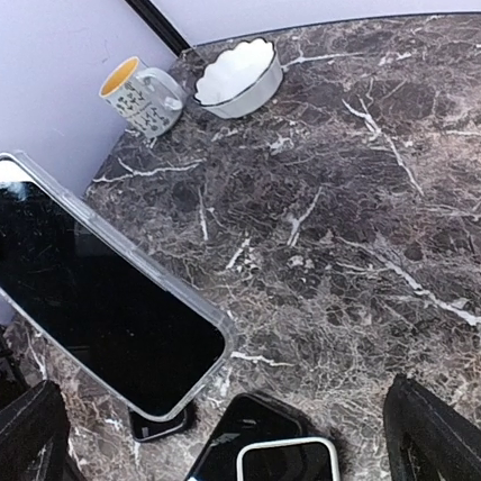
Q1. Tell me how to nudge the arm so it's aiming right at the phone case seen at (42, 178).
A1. The offset is 0.086 m to the left and 0.030 m up.

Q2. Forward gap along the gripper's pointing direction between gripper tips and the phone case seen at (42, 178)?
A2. 0.093 m.

